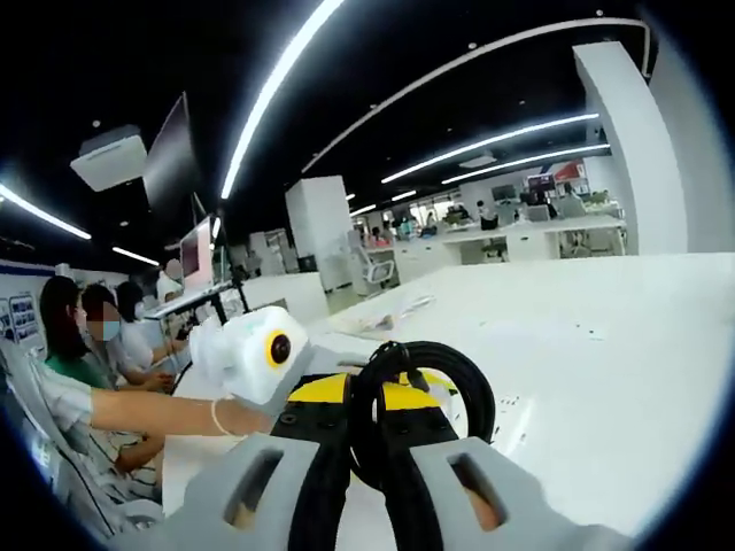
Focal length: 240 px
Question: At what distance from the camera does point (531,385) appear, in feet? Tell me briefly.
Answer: I'd estimate 0.7 feet.

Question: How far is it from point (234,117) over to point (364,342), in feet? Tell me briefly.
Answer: About 9.7 feet.

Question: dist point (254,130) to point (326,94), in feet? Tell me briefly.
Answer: 3.2 feet or so.

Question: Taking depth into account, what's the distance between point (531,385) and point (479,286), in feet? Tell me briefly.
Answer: 1.6 feet or so.

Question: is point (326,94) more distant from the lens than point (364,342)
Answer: yes

